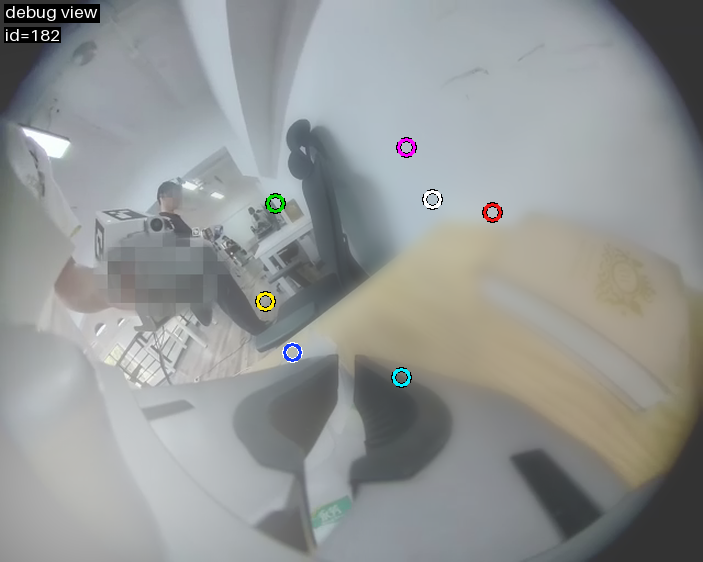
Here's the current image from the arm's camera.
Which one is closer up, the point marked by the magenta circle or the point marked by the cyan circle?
Pretty sure it's the point marked by the cyan circle.
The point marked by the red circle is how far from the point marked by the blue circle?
Straight line: 0.429 m.
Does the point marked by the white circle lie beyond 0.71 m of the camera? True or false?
false
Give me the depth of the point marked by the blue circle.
The camera is 0.257 m from the point marked by the blue circle.
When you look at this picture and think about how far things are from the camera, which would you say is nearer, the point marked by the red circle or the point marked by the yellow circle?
The point marked by the red circle is nearer.
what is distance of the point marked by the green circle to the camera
Close to 1.995 m.
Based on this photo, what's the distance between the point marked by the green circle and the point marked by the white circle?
Around 2.187 m, point to point.
